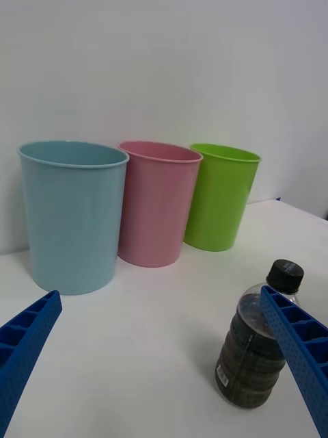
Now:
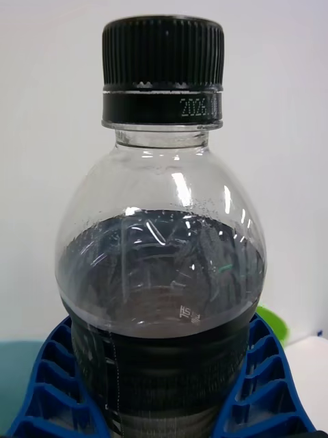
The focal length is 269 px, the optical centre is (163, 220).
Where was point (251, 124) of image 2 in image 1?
out of view
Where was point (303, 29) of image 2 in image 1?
out of view
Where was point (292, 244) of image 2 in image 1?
[271, 111]
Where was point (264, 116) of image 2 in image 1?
out of view
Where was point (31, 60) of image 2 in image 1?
out of view
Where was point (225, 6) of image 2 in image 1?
out of view
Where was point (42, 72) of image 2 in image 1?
out of view
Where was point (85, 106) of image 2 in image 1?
out of view
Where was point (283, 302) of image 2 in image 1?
hidden
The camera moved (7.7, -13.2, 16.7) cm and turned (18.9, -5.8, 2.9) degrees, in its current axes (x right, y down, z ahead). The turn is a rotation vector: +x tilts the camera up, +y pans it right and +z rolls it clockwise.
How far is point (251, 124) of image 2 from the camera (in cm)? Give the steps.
Same point in image 1: out of view, so can't triangulate
Depth by eye: about 50.2 cm
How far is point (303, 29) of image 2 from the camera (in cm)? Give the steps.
Same point in image 1: out of view, so can't triangulate
Depth by eye: about 47.9 cm
